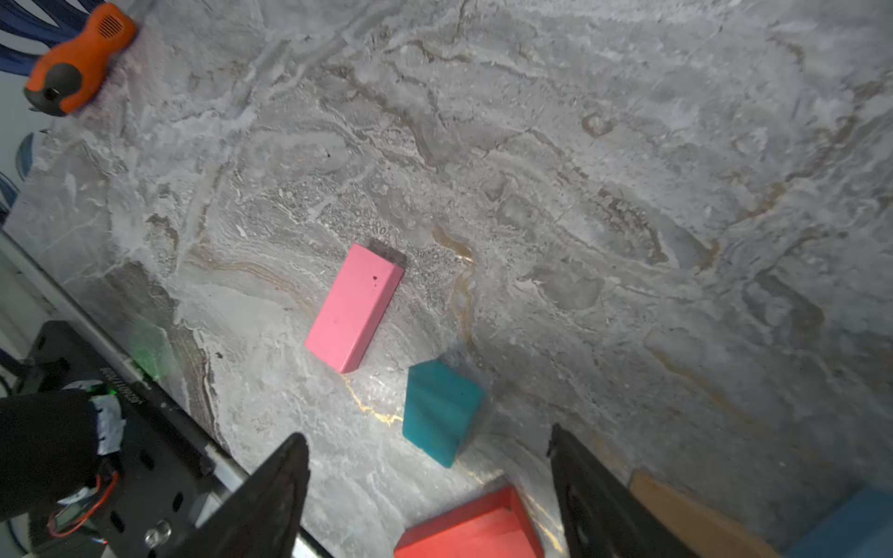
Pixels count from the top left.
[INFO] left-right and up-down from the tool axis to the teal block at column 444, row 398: Right: 0.5 cm / down: 2.6 cm.
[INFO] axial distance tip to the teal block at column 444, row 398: 4.3 cm.
